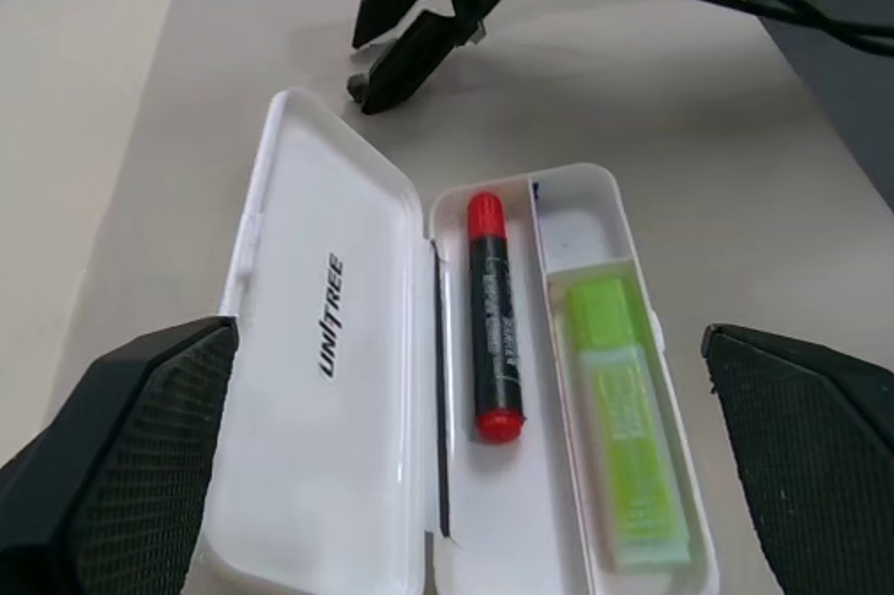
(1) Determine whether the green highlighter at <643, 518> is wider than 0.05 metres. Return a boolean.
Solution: false
